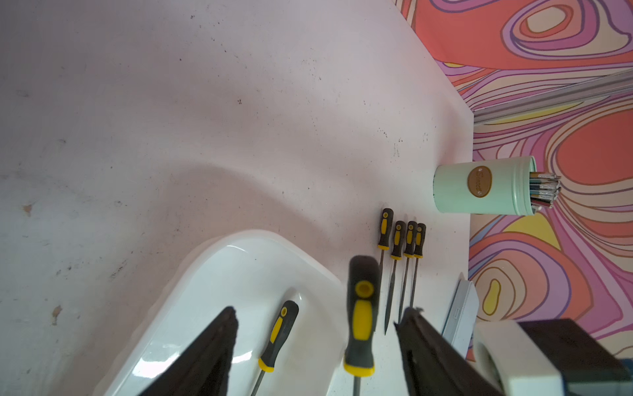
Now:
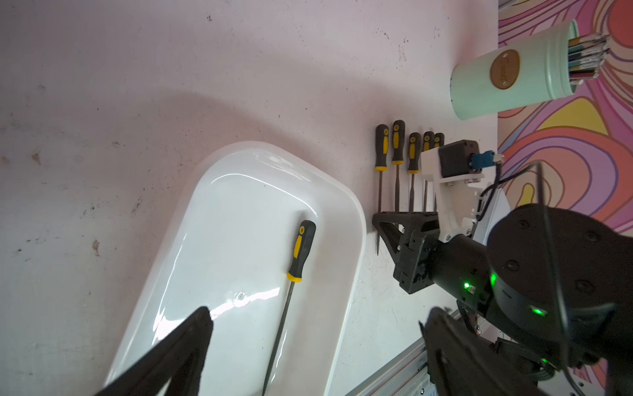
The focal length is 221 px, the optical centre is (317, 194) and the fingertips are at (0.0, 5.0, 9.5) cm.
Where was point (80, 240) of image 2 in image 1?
[41, 304]
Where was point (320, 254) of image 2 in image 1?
[298, 340]
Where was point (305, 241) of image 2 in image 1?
[285, 325]
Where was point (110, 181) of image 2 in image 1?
[99, 240]
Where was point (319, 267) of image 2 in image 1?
[295, 355]
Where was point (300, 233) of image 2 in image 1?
[281, 314]
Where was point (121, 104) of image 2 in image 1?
[135, 165]
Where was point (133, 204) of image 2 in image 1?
[115, 267]
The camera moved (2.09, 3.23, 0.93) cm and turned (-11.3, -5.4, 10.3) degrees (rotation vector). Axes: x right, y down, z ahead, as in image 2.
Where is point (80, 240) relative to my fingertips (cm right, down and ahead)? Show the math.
Same point in image 1: (41, 304)
Lens distortion: small
With the camera's turn undone = (41, 304) rotated by (11.3, 5.4, -10.3) degrees = (124, 283)
Disparity in x = 124 - 80 = 44 px
Pixels from centre = 124 - 317 = -193 px
Depth = (focal length * move right - pixels from centre * move ahead) / disparity = (221 * 2.09 - (-193) * 0.93) / 44 = (461.89 - (-179.49)) / 44 = 641.38 / 44 = 14.6 cm
Right of the camera: about -15.7 cm
Down from the camera: about 2.8 cm
Offset = (right, down, depth) - fingertips = (-15.7, 2.8, 14.6) - (0.0, 5.0, 9.5) = (-15.7, -2.2, 5.1) cm
Between the fingers? no
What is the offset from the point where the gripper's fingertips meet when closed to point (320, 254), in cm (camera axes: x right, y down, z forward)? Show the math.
Same point in image 1: (298, 340)
Lens distortion: small, but non-square pixels can throw off triangulation
Estimated depth: about 25.7 cm
Right of the camera: about 0.4 cm
Down from the camera: about 6.5 cm
Offset = (right, down, depth) - fingertips = (0.4, 6.5, 25.7) - (0.0, 5.0, 9.5) = (0.4, 1.5, 16.2) cm
Between the fingers? no
